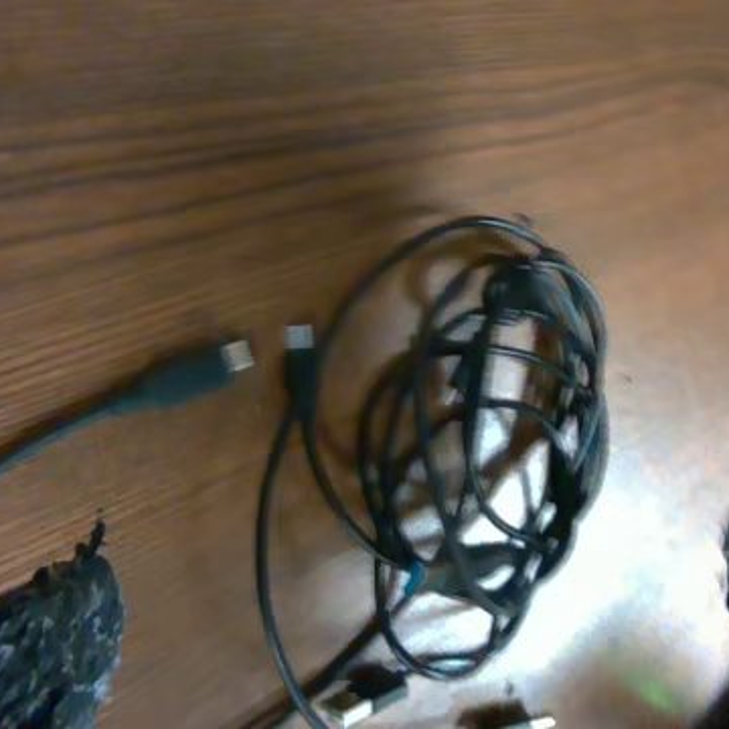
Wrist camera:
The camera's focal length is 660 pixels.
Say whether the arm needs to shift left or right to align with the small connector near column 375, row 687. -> Left
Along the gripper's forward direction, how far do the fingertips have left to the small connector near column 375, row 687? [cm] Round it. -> Approx. 8 cm
